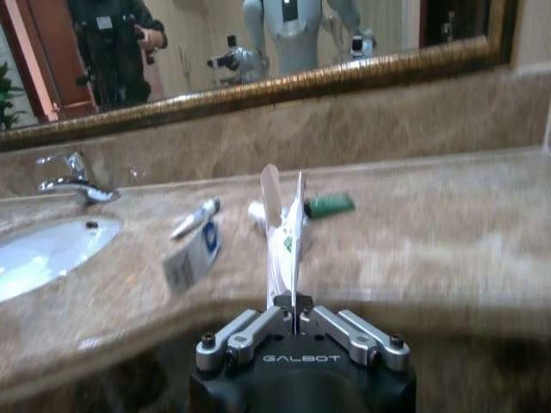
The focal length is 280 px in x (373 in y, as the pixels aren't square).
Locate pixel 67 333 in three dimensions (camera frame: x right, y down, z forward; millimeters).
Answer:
(-291, 126, 387)

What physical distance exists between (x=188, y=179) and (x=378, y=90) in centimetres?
52.6

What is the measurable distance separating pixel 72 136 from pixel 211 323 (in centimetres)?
75.9

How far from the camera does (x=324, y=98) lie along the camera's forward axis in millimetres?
648

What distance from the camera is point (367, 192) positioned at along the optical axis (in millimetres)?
561

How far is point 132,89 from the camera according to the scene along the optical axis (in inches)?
68.72

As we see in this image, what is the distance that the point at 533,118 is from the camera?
0.550 m

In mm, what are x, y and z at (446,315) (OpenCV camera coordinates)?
(197, 90, 326)

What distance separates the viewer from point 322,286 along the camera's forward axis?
1.221 feet

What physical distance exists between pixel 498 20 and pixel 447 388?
492mm

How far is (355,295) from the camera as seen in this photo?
355 millimetres

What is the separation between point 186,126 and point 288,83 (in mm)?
297

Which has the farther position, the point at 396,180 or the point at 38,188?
the point at 38,188

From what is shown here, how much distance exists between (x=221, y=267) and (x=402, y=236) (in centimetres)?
28.1

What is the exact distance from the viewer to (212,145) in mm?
754

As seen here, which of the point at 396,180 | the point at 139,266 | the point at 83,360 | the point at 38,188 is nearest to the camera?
the point at 83,360

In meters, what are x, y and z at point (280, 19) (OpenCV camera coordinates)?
(0.013, -0.694, 1.343)

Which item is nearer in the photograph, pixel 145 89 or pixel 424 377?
pixel 424 377

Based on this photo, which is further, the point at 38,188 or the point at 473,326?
the point at 38,188

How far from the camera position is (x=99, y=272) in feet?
1.623

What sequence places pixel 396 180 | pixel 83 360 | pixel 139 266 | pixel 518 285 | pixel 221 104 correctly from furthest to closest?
1. pixel 221 104
2. pixel 396 180
3. pixel 139 266
4. pixel 83 360
5. pixel 518 285

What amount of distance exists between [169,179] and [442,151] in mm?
709

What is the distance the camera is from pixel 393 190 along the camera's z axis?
545 mm
